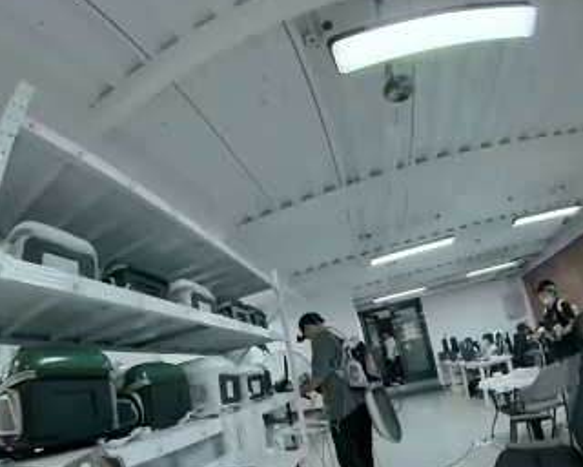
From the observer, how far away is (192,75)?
1.56 metres

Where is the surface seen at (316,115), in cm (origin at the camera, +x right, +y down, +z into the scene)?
(18.3, -84.2, 205.2)

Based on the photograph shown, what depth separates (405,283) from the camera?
4.46 metres

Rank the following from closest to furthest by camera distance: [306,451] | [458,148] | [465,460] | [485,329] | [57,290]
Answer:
[57,290], [306,451], [465,460], [458,148], [485,329]

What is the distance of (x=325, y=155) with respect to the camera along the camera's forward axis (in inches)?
95.83

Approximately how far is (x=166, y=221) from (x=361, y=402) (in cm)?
167.2

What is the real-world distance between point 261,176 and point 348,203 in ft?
3.08

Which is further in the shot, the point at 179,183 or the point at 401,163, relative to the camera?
the point at 401,163

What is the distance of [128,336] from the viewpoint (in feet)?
3.29

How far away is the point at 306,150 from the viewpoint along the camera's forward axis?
2334 mm

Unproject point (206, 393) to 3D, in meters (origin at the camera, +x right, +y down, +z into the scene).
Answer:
(-0.341, 0.639, 0.953)

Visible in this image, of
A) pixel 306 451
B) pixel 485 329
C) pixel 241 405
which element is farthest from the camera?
pixel 485 329

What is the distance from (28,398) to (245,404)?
0.98 metres

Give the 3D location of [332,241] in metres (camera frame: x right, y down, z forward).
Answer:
(0.547, 0.100, 3.784)

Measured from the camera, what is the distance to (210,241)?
1280mm

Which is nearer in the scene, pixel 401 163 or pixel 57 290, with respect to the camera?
pixel 57 290

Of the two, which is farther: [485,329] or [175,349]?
[485,329]

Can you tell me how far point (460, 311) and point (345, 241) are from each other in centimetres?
252.8

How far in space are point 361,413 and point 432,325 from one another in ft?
10.97

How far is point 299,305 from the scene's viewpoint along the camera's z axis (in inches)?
173.31

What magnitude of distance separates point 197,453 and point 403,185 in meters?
4.02

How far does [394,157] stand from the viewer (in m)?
2.56

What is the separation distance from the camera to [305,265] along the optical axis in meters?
4.29
